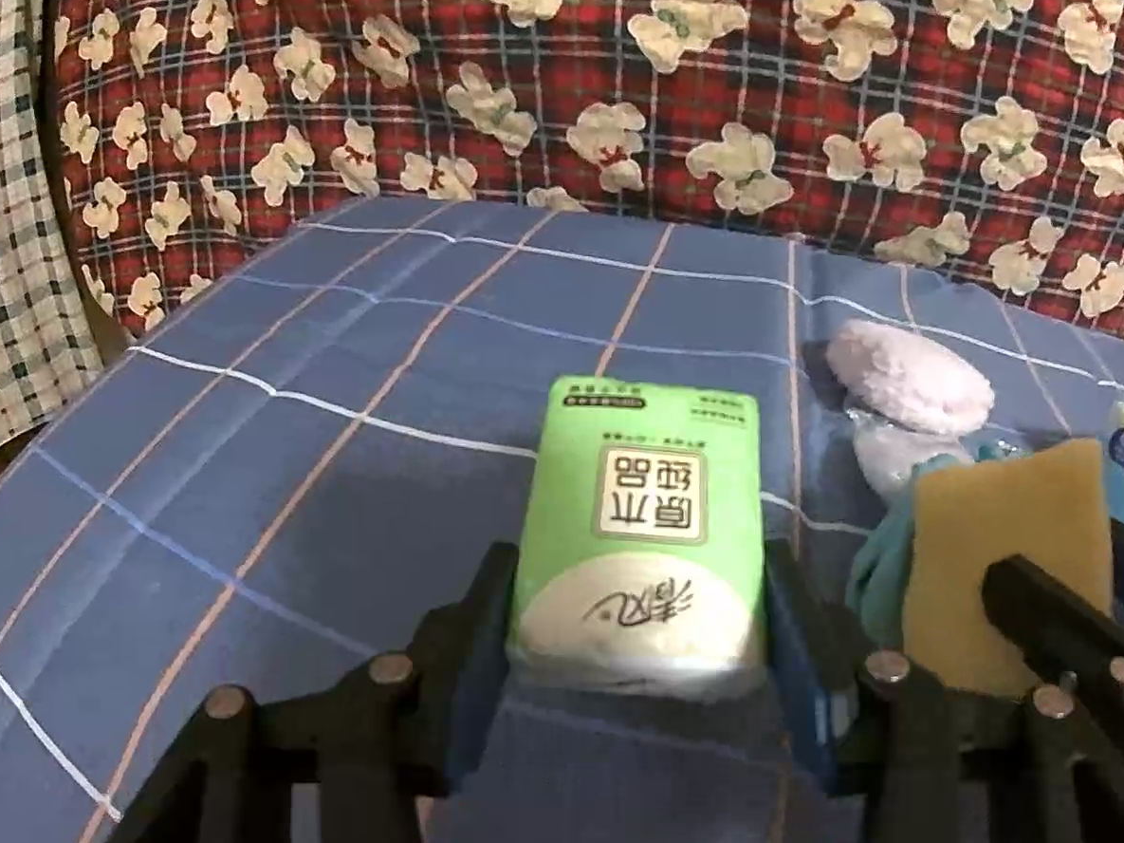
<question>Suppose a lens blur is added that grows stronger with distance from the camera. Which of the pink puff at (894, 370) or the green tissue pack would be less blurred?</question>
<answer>The green tissue pack.</answer>
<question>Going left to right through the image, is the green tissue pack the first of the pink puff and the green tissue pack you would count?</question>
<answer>Yes.</answer>
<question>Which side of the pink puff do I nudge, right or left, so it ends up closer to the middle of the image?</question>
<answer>Right.</answer>
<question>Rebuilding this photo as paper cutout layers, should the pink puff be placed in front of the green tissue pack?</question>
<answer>No.</answer>
